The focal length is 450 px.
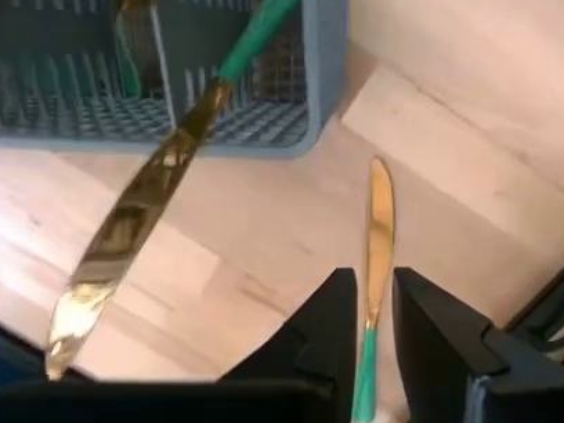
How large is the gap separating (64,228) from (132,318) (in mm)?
92

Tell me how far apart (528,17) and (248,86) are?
17.7 cm

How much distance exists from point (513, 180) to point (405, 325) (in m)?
0.240

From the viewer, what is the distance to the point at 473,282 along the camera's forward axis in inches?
12.65

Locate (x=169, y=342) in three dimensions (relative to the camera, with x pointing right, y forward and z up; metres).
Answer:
(-0.096, 0.403, -0.113)

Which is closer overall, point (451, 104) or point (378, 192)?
point (451, 104)

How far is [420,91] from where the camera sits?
0.284 m

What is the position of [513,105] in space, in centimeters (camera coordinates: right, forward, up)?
(14.8, 27.3, 6.8)

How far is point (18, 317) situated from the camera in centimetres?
43.0

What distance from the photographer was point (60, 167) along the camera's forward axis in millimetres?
365

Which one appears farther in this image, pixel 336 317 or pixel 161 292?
pixel 161 292

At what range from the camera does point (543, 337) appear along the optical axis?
30.2cm

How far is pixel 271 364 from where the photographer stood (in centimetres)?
6.2

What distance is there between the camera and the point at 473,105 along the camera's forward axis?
0.279 m

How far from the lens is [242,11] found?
27.6cm

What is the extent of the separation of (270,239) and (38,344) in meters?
0.252

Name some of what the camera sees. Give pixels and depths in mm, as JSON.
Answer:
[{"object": "knife", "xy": [375, 263], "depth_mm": 333}]

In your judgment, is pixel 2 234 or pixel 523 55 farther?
pixel 2 234
